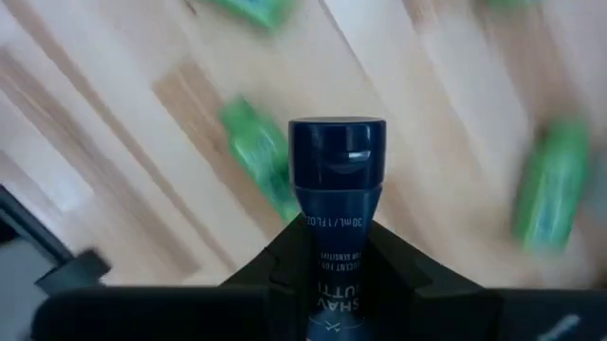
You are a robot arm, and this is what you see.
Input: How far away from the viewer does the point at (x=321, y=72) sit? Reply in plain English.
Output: I'd say 21.5 cm.
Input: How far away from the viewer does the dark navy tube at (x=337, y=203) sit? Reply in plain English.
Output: I'd say 7.9 cm.
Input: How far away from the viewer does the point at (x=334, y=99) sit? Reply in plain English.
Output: I'd say 22.0 cm.
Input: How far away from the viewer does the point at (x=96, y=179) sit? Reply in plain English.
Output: I'd say 23.3 cm.
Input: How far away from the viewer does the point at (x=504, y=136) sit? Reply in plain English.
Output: I'd say 23.0 cm.
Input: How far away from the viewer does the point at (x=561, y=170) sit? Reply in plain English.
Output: I'd say 21.5 cm.
